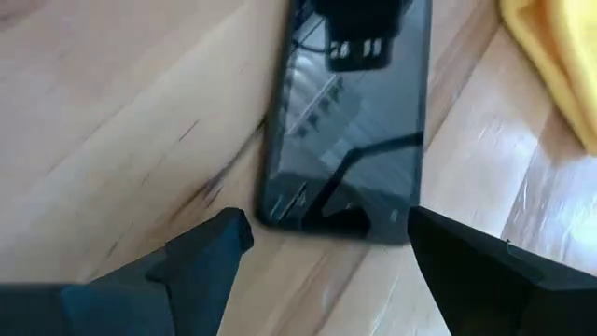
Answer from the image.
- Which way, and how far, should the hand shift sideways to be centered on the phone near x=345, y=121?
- 0.3 inches to the right
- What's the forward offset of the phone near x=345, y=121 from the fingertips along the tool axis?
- 0.8 inches
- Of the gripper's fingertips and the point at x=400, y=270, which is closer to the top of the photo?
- the gripper's fingertips
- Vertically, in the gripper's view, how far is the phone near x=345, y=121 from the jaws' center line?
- 1.3 inches up
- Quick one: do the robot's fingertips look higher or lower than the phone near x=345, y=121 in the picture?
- lower
